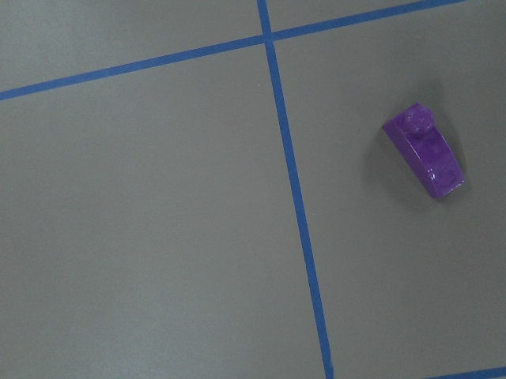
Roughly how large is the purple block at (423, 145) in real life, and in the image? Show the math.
Real size ≈ 9.3 cm
Edges: (401, 113), (454, 188)
Apparent size = √((454 − 401)² + (188 − 113)²) = 92 px
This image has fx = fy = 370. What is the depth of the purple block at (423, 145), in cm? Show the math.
Depth = focal length × real size ÷ apparent size = 370 × 9.3 ÷ 92 = 37.4 cm
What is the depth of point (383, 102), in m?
0.40
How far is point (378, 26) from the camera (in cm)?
39.8
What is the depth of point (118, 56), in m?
0.42
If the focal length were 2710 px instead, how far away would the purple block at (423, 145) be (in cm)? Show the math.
Depth = focal length × real size ÷ apparent size = 2710 × 9.3 ÷ 92 = 273.9 cm
